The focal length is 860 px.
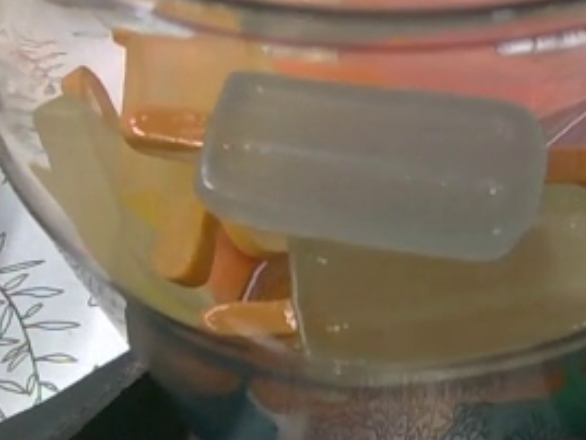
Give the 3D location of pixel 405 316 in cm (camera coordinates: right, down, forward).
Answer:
(1.0, 0.9, 7.8)

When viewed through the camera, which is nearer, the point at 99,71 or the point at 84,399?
the point at 99,71

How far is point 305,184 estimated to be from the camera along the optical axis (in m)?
0.07

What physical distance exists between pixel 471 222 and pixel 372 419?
0.03 metres

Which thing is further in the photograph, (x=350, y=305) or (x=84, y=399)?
(x=84, y=399)

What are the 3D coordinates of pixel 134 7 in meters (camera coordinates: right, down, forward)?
(-0.015, -0.020, 0.085)

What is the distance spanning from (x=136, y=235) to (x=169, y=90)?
1.4 centimetres

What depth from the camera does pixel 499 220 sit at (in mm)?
72

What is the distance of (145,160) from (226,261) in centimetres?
1.3

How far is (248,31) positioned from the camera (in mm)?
80

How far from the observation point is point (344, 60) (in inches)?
3.05

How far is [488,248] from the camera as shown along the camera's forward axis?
0.238ft

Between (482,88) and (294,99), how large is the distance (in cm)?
1.7

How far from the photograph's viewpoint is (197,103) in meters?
0.08

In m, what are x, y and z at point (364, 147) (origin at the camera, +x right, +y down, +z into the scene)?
(0.006, -0.006, 0.074)

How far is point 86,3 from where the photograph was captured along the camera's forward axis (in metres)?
0.09

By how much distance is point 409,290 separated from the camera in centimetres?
7.8

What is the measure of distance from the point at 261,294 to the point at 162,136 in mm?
18

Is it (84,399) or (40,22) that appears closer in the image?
(40,22)

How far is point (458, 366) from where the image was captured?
0.265ft

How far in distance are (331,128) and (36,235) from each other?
11.2 cm
